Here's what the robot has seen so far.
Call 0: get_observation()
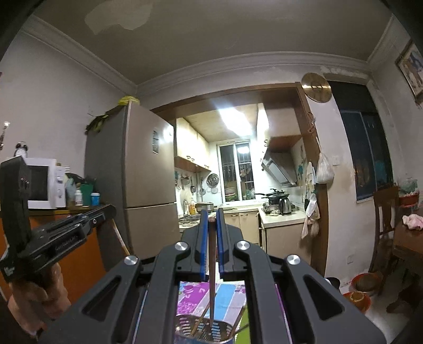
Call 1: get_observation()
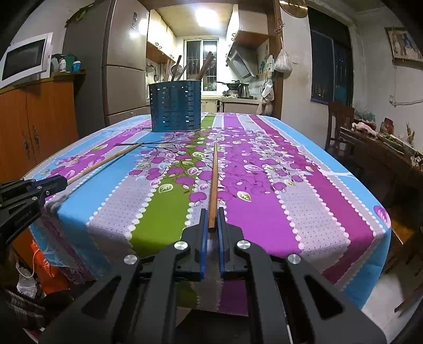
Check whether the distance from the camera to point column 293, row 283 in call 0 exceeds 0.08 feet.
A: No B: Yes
B
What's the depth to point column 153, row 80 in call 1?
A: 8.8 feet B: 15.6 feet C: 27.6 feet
A
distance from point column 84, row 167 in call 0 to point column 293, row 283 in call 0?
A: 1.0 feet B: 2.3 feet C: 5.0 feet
C
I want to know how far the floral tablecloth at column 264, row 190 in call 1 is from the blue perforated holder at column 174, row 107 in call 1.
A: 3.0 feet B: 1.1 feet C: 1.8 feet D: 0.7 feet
B
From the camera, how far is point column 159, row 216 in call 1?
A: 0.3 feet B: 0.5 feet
B
